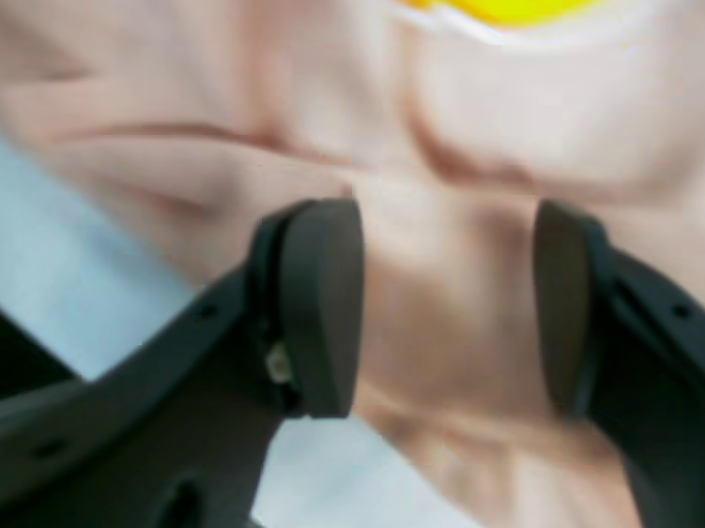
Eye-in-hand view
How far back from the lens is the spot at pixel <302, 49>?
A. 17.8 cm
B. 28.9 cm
A.
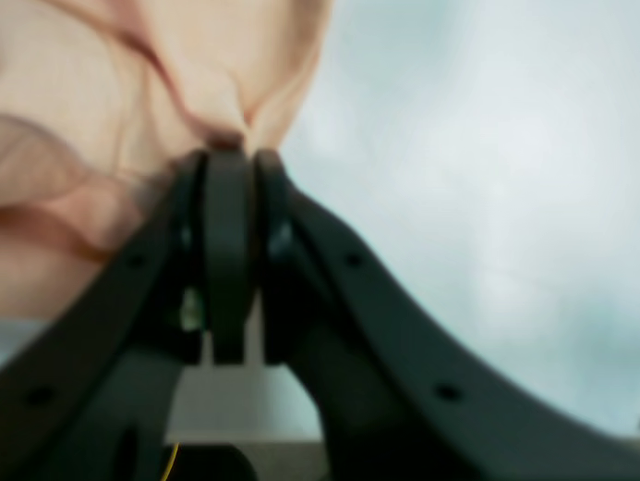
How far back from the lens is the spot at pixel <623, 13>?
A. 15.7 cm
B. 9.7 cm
A.
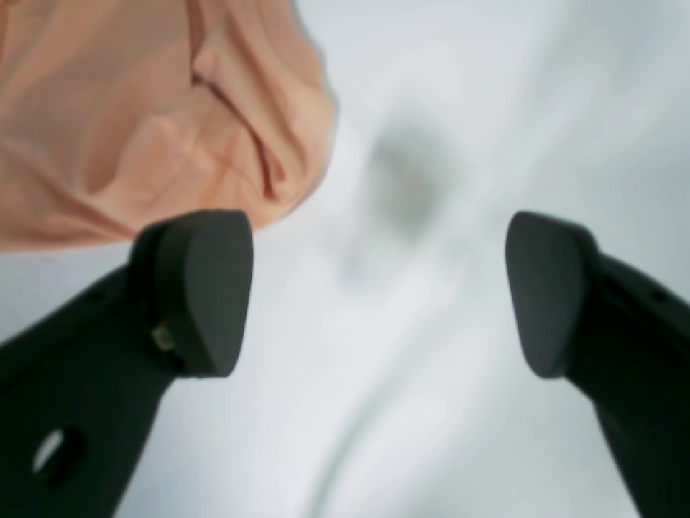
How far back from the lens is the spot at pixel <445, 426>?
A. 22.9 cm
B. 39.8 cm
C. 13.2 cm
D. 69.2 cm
A.
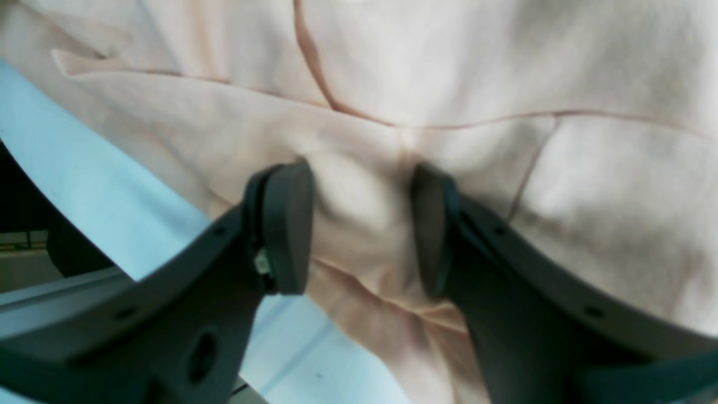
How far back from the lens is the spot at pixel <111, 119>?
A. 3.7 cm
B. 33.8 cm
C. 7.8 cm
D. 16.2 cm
D.
